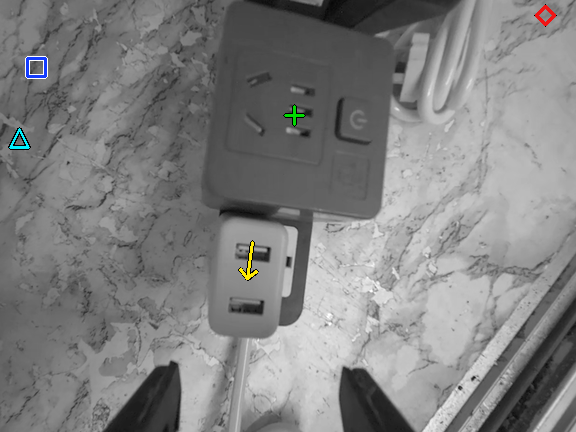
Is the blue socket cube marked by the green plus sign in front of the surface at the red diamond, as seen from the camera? yes
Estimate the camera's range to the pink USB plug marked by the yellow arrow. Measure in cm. 10.7 centimeters
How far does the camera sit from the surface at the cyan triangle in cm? 16.6 centimeters
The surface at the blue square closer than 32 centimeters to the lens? yes
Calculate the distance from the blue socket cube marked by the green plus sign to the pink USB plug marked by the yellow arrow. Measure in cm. 5.3 centimeters
